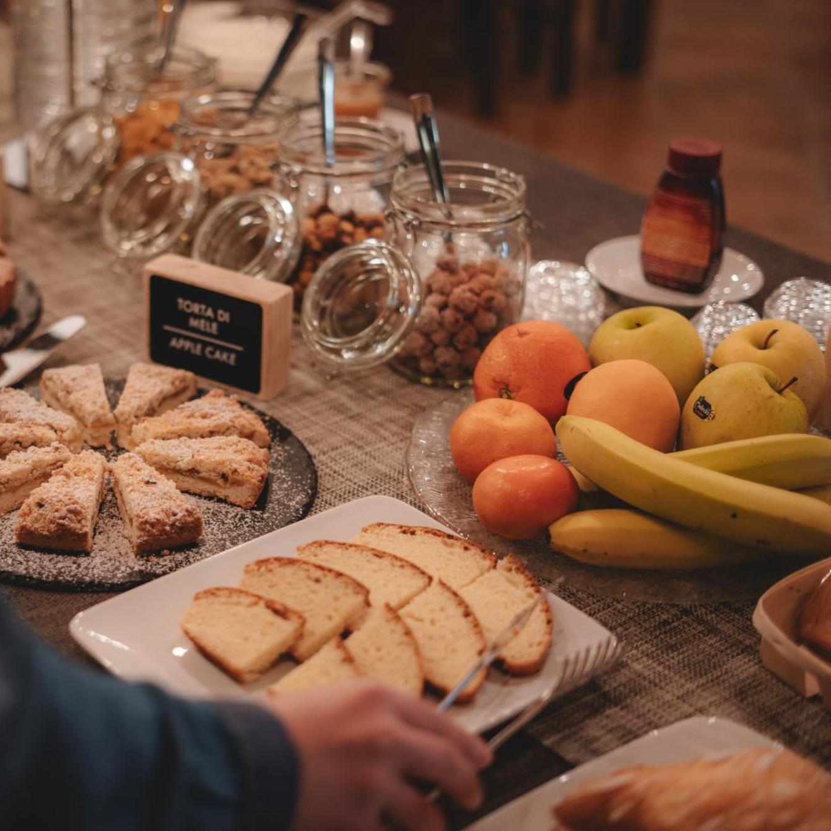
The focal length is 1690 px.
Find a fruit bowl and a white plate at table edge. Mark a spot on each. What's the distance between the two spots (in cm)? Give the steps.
Fruit bowl: pixel (548, 560), depth ≈ 110.4 cm
White plate at table edge: pixel (185, 671), depth ≈ 99.7 cm
Gap in the image plane ≈ 24.2 cm
Depth gap = 110.4 - 99.7 = 10.7 cm
Total distance = √(gap in the image plane² + depth gap²) = √(24.2² + 10.7²) = 26.5 cm
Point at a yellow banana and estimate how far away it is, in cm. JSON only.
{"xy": [641, 543], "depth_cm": 107.5}
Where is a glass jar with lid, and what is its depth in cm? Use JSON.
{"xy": [426, 280], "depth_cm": 131.6}
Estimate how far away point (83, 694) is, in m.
0.800
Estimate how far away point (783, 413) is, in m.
1.119
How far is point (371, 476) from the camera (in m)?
1.208
